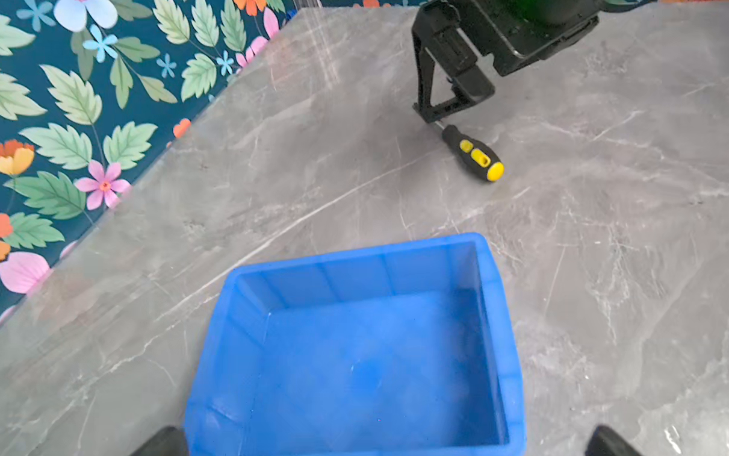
Can you tell how far point (625, 208) is from the camera?
a: 33.4 centimeters b: 64.6 centimeters
-> a: 33.4 centimeters
Please report the distance between the lens and point (79, 161).
a: 12.4 centimeters b: 19.9 centimeters c: 32.0 centimeters d: 51.4 centimeters
-> d: 51.4 centimeters
Find the distance between point (648, 91) and the camera.
a: 22.5 centimeters b: 73.8 centimeters c: 40.7 centimeters
-> c: 40.7 centimeters
Given 20 centimeters, is point (19, 169) nearer the camera than that?
a: No b: Yes
-> a: No
What's the distance to point (587, 65) from the camera position?
a: 45.8 centimeters b: 27.9 centimeters c: 17.0 centimeters d: 10.4 centimeters
-> a: 45.8 centimeters
depth of point (24, 279)
a: 103.8 centimeters b: 71.5 centimeters c: 49.2 centimeters
-> c: 49.2 centimeters
Say the depth of point (253, 256).
a: 86.4 centimeters b: 41.7 centimeters
-> b: 41.7 centimeters
